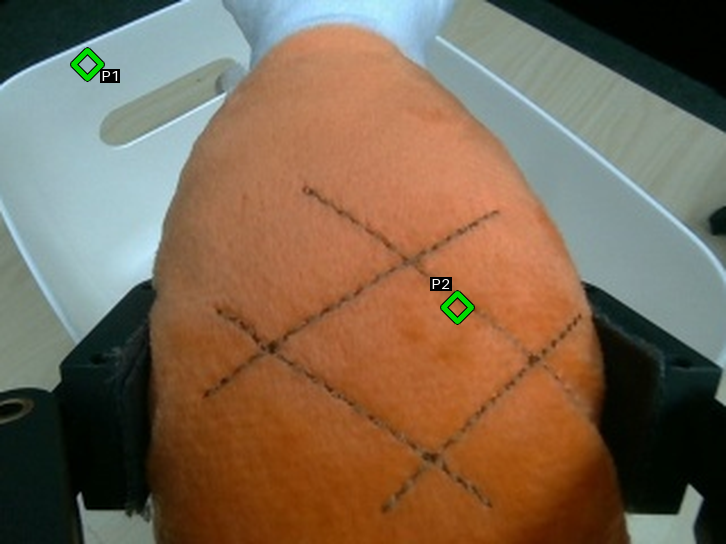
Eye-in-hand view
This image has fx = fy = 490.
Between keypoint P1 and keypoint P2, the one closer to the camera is keypoint P2.
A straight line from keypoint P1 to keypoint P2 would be 21.9 cm long.
